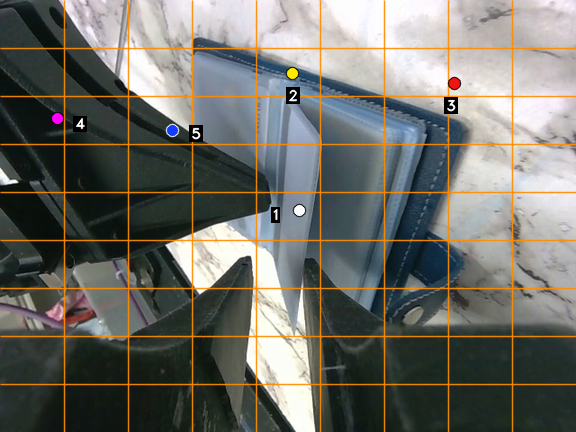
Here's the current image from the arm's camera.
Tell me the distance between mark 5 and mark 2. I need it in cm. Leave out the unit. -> 5.9
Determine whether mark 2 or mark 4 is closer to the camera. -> mark 4
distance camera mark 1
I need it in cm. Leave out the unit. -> 14.9
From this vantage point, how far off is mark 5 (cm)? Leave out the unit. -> 15.6
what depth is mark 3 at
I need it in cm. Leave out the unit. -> 11.1
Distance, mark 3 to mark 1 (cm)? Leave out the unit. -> 7.3
